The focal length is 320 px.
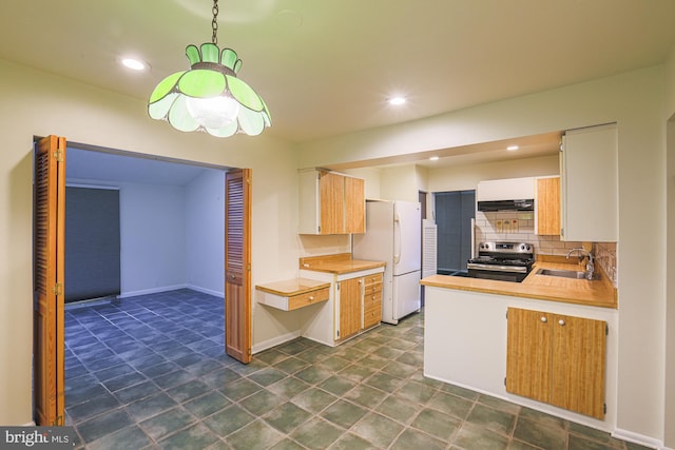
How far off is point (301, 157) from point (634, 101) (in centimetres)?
327

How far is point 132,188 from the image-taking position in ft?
21.8

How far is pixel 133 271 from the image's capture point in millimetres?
6613

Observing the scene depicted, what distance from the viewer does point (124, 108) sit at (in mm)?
2707

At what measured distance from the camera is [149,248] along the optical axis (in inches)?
271

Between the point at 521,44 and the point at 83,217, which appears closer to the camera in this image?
the point at 521,44

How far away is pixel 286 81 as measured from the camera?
2422 millimetres

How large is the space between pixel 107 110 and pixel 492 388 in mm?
4013

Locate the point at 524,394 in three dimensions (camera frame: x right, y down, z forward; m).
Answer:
(1.53, 1.39, 2.61)

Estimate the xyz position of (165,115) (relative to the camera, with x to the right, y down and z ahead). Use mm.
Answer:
(-828, -527, 1531)

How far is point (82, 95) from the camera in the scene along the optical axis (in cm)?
249

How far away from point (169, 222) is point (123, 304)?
1951 millimetres

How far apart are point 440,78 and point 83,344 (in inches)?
199

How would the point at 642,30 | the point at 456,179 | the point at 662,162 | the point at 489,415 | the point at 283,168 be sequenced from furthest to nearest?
the point at 456,179 > the point at 283,168 > the point at 489,415 > the point at 662,162 > the point at 642,30

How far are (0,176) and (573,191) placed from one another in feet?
13.5

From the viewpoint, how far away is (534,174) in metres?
5.16

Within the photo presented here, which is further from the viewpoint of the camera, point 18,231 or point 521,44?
point 18,231

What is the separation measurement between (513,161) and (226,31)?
200 inches

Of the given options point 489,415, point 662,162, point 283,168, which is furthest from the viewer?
point 283,168

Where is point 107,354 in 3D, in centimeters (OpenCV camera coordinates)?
(-269, 152, 373)

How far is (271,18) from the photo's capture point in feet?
5.44

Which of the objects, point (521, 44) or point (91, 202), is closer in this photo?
point (521, 44)

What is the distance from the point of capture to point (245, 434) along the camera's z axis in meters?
2.29
